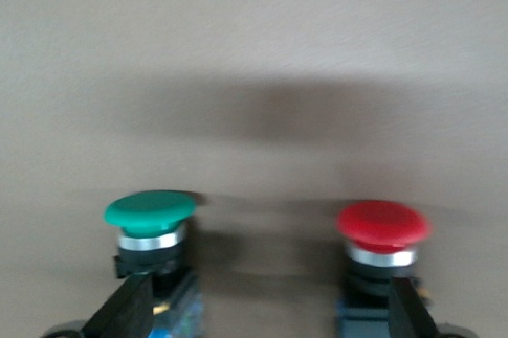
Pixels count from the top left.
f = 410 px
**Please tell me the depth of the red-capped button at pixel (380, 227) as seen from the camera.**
0.169 m

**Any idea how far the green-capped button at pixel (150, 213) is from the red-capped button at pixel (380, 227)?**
0.098 m

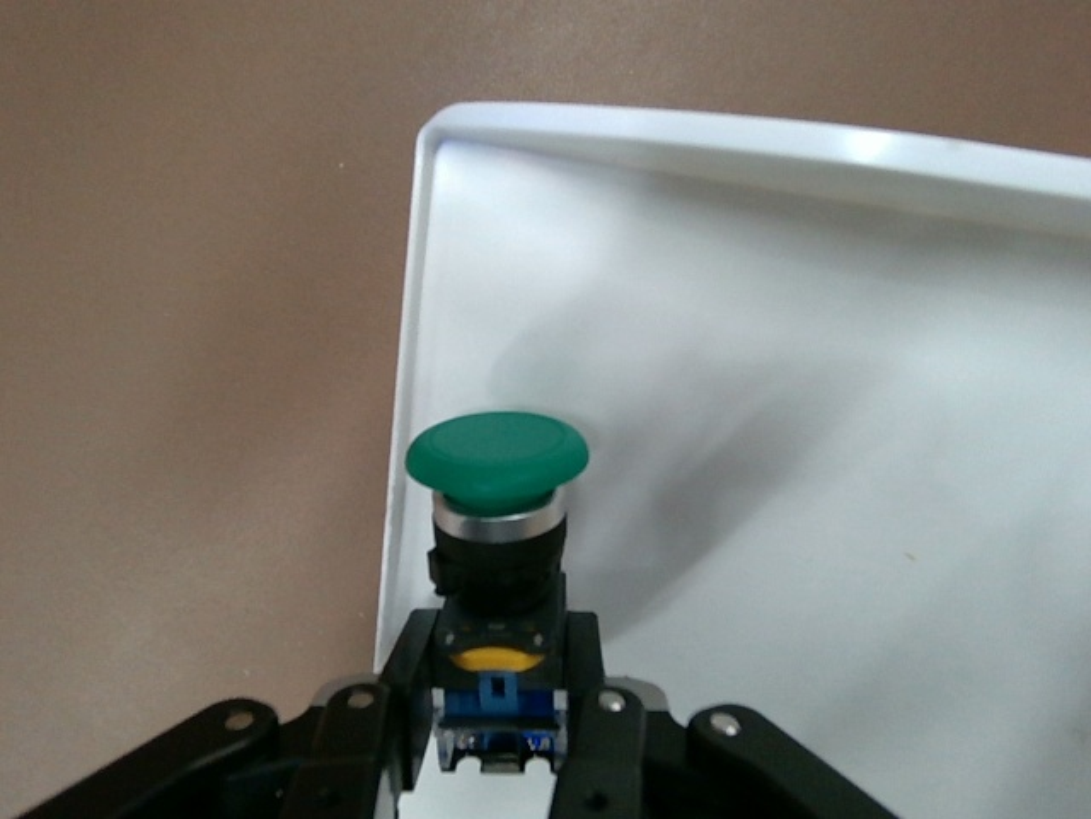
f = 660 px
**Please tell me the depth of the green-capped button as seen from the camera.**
0.143 m

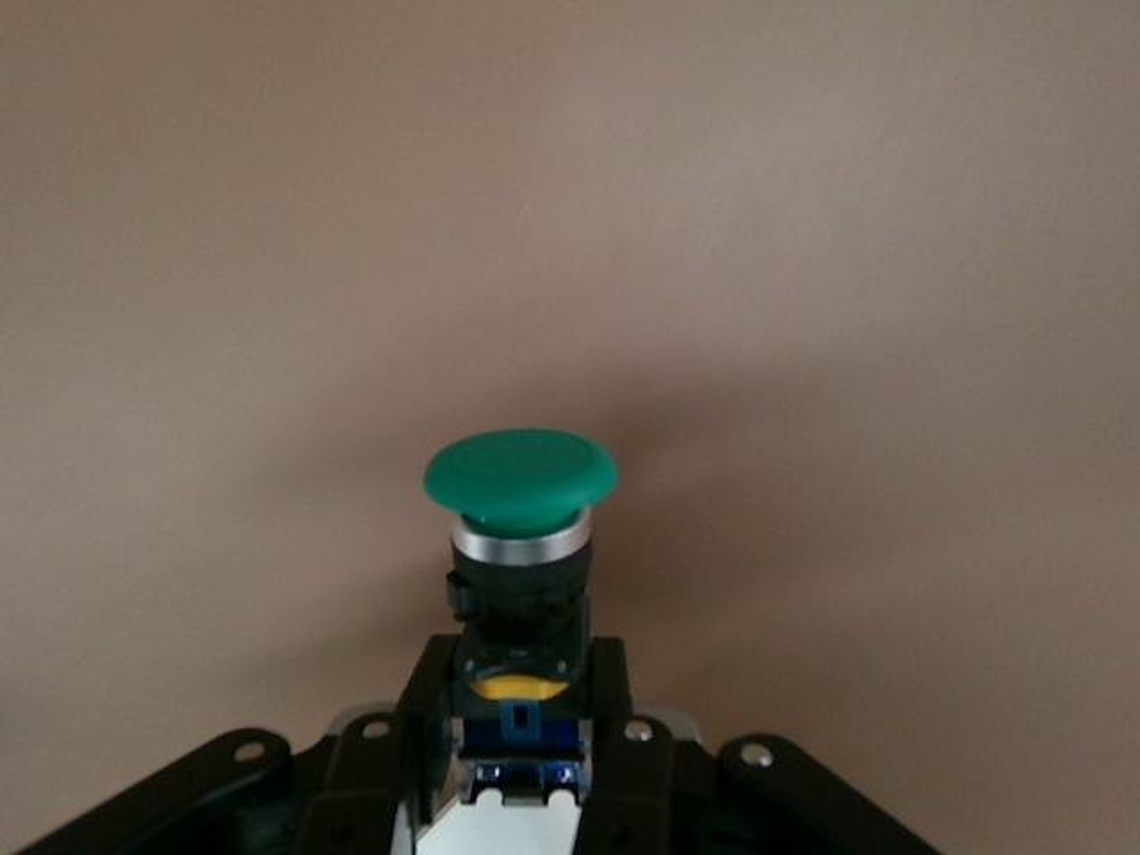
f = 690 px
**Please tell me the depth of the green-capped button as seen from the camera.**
0.135 m

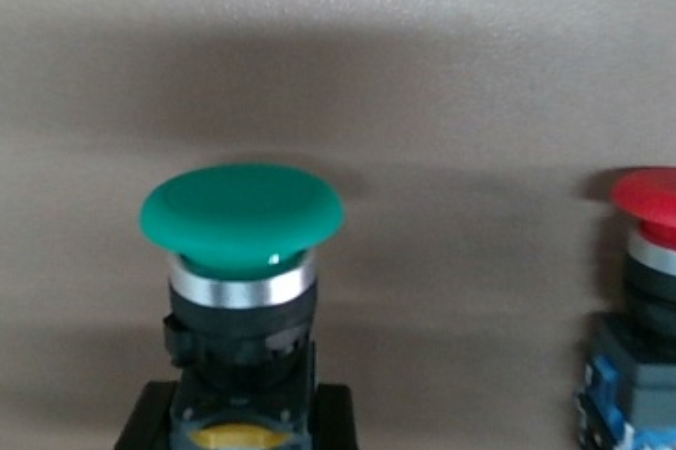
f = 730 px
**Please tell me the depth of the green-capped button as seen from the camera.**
0.135 m

